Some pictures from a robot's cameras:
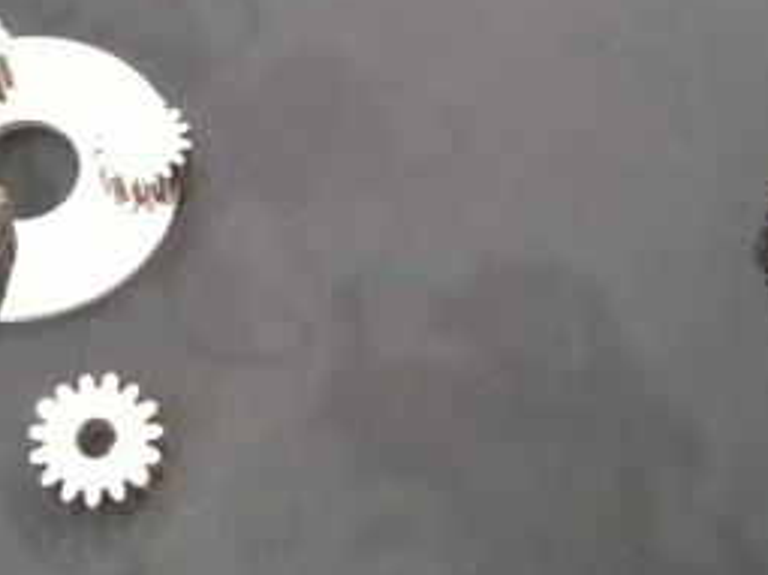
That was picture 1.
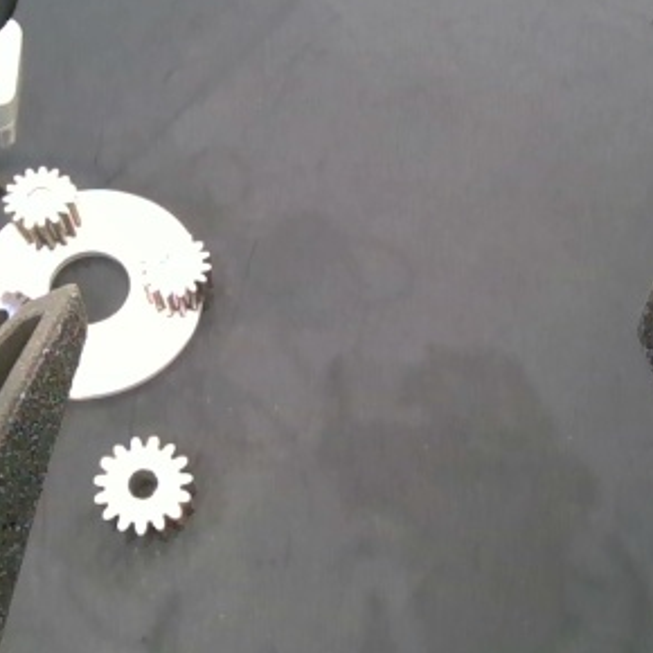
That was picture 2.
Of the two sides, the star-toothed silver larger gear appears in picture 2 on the left.
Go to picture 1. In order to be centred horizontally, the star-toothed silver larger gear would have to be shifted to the right.
